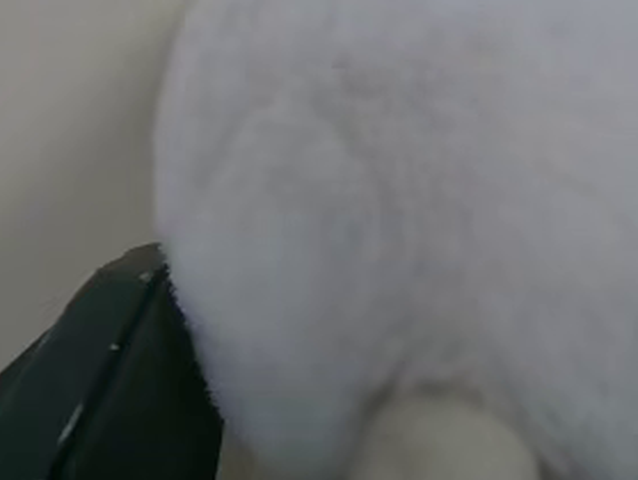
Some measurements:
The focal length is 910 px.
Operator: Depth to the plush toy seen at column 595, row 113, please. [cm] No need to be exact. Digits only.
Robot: 6
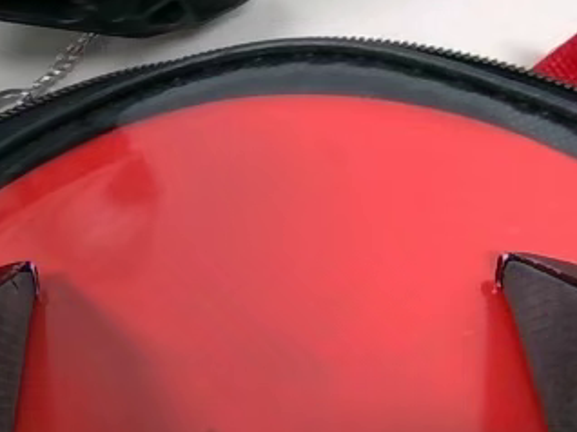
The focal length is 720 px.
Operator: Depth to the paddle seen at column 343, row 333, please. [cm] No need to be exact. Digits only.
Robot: 10
